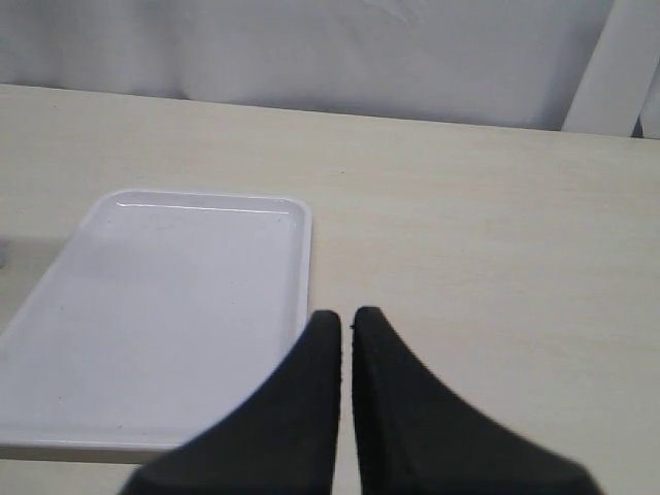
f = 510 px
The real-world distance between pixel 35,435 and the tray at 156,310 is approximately 10.9 centimeters.
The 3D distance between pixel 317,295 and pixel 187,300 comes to 9.9 centimeters.
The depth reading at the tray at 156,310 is 37.7 centimeters.
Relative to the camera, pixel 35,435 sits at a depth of 29.3 centimeters.
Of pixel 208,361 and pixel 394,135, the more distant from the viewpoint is pixel 394,135.
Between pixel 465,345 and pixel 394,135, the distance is 35.7 centimeters.
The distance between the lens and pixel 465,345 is 36.9 centimeters.
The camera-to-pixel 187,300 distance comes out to 38.8 centimeters.
